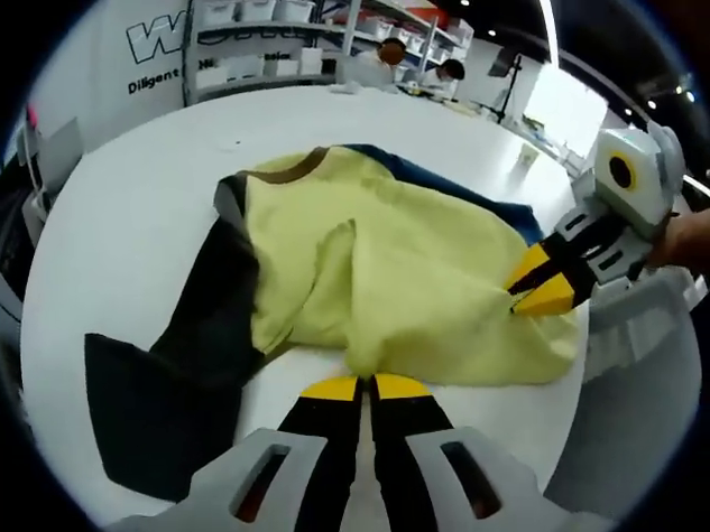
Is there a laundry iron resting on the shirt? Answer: No, there is no iron on the shirt.
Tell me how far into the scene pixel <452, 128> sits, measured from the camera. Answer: 67.4 cm
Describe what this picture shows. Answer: Two grippers with yellow-and-black fingers are at a shirt with a yellow body and dark sleeves on a white table, with shelves and people in the background.
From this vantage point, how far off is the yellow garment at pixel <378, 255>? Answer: 16.2 cm
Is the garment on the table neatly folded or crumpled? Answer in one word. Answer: Crumpled
